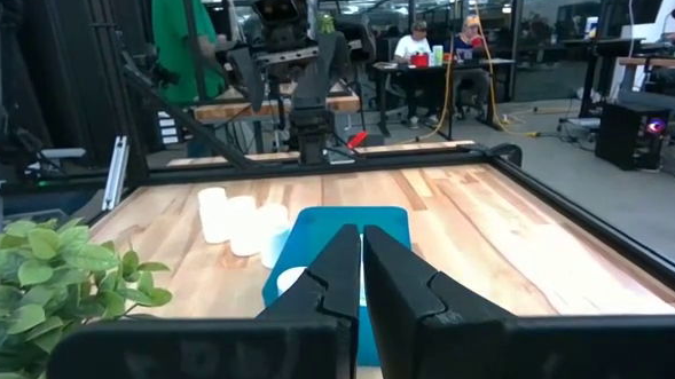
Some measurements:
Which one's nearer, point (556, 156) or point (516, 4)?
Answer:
point (556, 156)
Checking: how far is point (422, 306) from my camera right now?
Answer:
6 cm
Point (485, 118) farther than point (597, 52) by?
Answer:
89 cm
